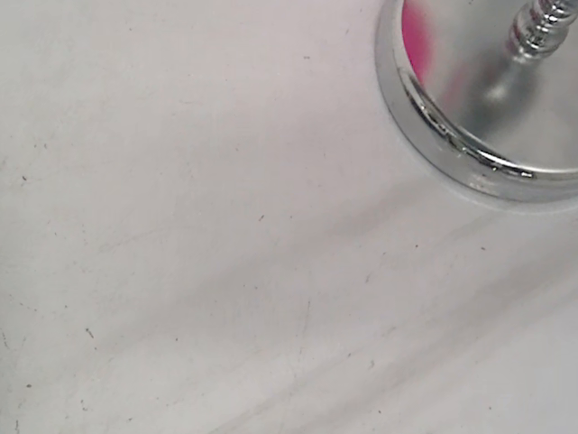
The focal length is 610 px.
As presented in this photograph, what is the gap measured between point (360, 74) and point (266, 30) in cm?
5.5

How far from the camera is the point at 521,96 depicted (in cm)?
31.3

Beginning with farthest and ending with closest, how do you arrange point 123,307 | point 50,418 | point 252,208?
point 252,208
point 123,307
point 50,418

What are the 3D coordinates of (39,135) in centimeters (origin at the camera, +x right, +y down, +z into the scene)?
(-12.7, -3.7, 30.4)

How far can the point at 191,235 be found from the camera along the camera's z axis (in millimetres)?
294

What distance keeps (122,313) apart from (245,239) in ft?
0.22

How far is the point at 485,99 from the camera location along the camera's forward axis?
0.31m

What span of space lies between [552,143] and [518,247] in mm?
48

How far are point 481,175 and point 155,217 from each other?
0.16 metres

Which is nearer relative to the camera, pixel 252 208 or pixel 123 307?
pixel 123 307

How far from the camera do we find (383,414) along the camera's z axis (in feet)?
0.89

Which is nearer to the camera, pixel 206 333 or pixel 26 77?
pixel 206 333

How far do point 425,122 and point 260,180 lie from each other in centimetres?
8.5

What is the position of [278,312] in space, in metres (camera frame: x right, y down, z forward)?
(-0.006, 0.043, 0.284)

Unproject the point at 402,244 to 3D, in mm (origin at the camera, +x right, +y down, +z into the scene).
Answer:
(54, 14, 303)

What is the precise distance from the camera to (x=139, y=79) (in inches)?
12.61

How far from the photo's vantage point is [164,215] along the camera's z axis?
0.30m

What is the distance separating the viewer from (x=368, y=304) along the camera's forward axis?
29.0 cm

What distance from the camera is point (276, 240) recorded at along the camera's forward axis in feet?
0.97

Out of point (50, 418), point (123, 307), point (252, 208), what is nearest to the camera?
point (50, 418)

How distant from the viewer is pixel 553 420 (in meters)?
0.28

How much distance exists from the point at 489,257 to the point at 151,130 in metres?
0.18

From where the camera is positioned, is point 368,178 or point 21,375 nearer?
point 21,375
